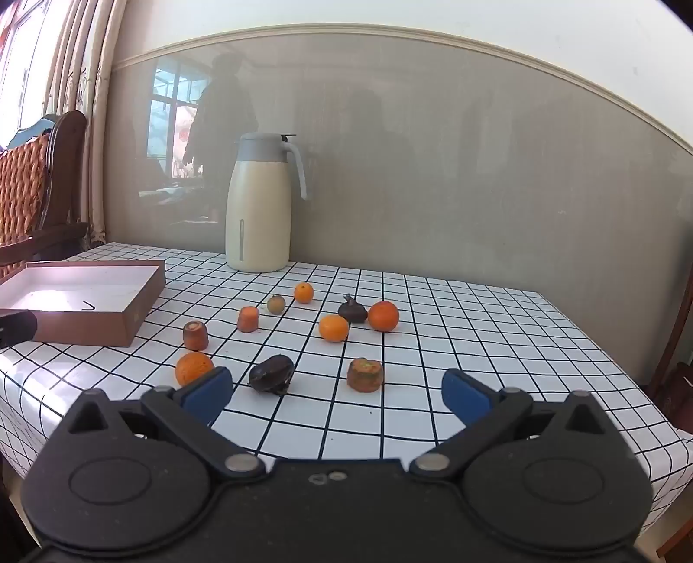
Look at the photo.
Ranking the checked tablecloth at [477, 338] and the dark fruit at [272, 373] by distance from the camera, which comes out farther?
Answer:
The checked tablecloth
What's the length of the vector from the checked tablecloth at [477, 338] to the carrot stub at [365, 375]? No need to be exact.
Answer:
About 221 mm
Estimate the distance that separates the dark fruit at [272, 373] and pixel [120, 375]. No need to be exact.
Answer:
About 172 mm
